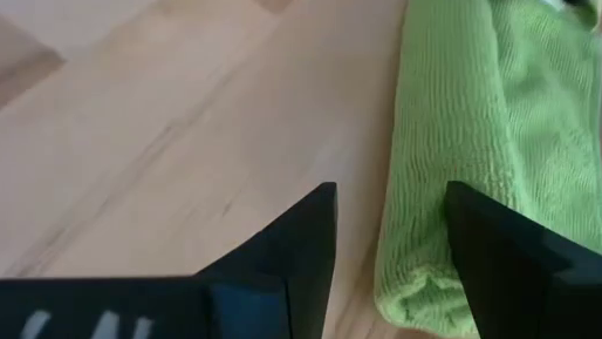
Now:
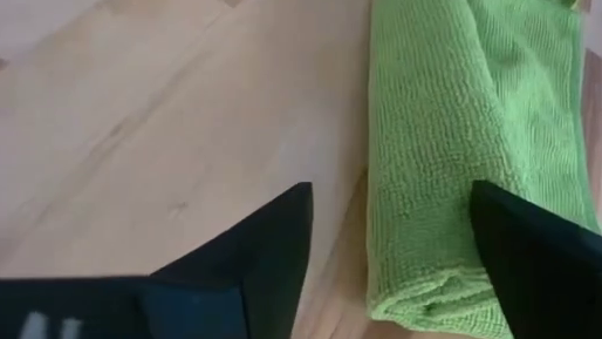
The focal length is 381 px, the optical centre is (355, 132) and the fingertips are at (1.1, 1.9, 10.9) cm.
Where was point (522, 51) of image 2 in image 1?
[544, 71]
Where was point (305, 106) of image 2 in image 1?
[336, 118]
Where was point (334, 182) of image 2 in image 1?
[359, 192]
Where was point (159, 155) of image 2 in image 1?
[204, 158]
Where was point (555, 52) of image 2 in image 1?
[576, 73]
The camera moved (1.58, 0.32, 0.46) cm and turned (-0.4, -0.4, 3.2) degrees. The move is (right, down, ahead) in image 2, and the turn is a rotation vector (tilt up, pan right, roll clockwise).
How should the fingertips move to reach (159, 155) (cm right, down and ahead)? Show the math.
Match in image 1: (204, 158)
Lens distortion: small
With the camera's turn undone = (204, 158) rotated by (0.4, 0.4, -3.2) degrees = (209, 164)
Shift in x = 209 − 159 = 50 px
Pixels from centre = 209 − 355 = -146 px
Depth = (focal length × move right − pixels from centre × move ahead) / shift = (381 × 1.58 − (-146) × 0.46) / 50 = (601.98 − (-67.16)) / 50 = 669.14 / 50 = 13.4 cm
Right of the camera = (x − centre x) × depth / focal length = (159 − 355) × 13.4 / 381 = -6.9 cm
Down from the camera = (y − centre y) × depth / focal length = (155 − 132) × 13.4 / 381 = 0.8 cm
From the fingertips = (right, down, depth) − fingertips = (-6.9, 0.8, 13.4) − (1.1, 1.9, 10.9) = (-8.0, -1.1, 2.5) cm
Would the fingertips close on that exact spot? no
